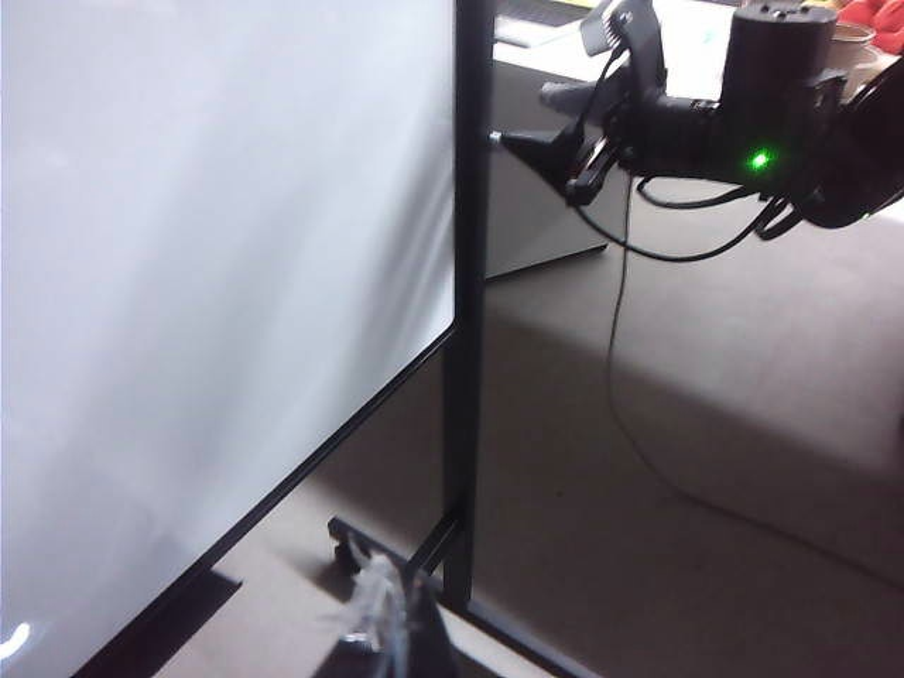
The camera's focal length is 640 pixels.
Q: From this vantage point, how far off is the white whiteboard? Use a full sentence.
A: The camera sees the white whiteboard at a depth of 0.347 metres.
